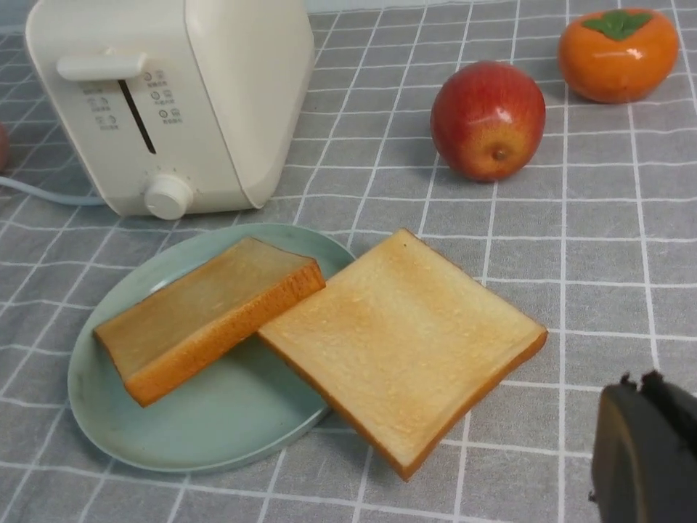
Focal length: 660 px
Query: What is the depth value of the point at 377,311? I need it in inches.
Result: 14.5
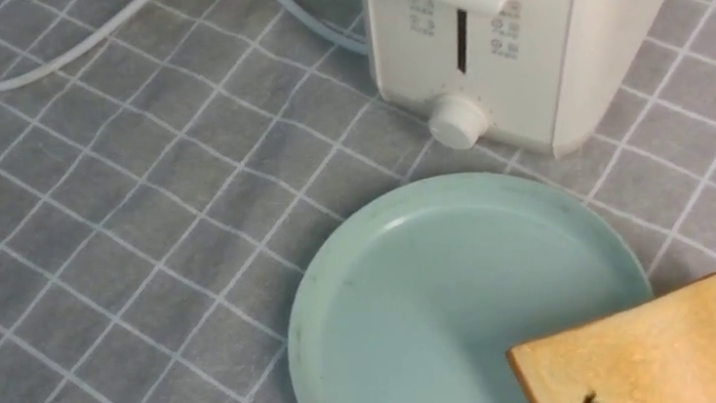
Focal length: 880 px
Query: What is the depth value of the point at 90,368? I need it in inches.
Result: 19.6
